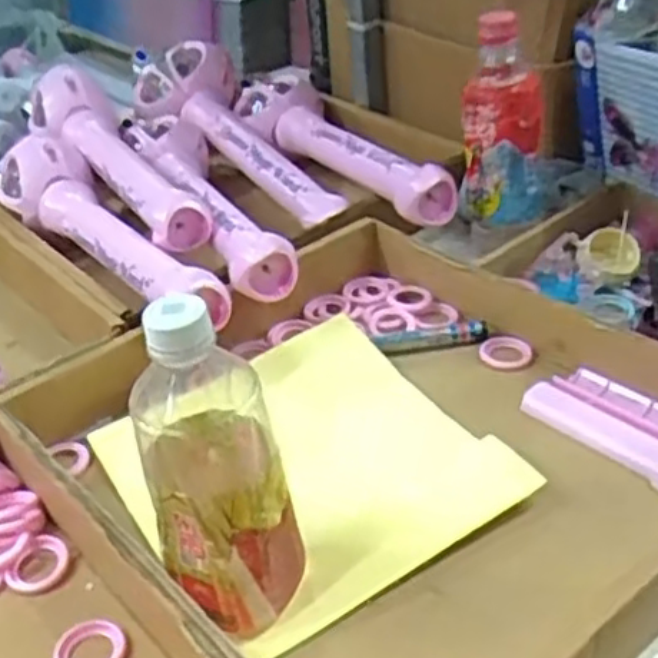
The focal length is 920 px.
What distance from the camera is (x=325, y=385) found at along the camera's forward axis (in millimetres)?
646

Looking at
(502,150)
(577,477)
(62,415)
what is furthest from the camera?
(502,150)

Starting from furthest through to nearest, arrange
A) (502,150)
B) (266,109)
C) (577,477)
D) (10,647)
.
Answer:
(266,109) > (502,150) > (577,477) > (10,647)

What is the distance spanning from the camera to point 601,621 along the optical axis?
1.396 feet

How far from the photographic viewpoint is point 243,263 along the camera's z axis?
663 millimetres

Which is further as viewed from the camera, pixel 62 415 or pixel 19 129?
pixel 19 129

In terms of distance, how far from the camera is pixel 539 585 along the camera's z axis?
1.648 ft

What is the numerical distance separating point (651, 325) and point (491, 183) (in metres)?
0.17

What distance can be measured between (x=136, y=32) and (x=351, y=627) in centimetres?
97.7

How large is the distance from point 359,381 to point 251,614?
210mm

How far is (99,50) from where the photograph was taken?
137.1 cm

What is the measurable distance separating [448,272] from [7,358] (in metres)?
0.36

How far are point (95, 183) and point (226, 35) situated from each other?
39.9 cm

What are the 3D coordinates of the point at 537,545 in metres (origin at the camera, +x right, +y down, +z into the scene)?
(0.116, 0.121, 0.523)

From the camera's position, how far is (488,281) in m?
0.69

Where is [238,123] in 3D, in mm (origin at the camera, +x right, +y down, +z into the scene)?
(-91, -205, 911)

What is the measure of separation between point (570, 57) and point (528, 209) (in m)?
0.14

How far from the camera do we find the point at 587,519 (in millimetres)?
538

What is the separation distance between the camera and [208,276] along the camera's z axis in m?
0.63

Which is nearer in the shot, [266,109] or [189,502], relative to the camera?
[189,502]

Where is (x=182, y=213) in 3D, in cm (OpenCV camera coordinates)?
(-11.2, -8.8, 69.5)

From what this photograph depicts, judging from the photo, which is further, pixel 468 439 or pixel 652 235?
pixel 652 235

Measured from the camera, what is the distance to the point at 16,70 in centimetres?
118.9
